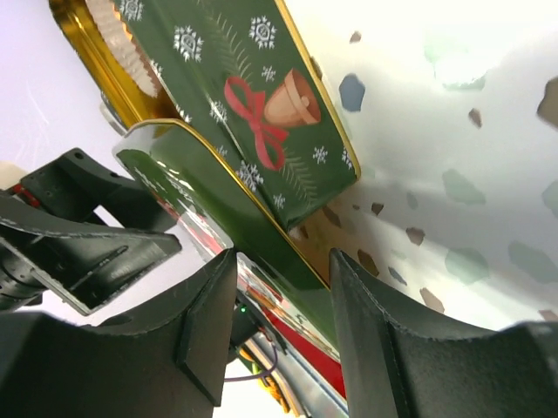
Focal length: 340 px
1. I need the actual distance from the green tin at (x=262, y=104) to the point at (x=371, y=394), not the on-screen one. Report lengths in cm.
9.7 cm
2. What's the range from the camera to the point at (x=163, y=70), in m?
0.113 m
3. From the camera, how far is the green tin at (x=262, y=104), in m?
0.123 m
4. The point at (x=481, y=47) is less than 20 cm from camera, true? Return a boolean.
True
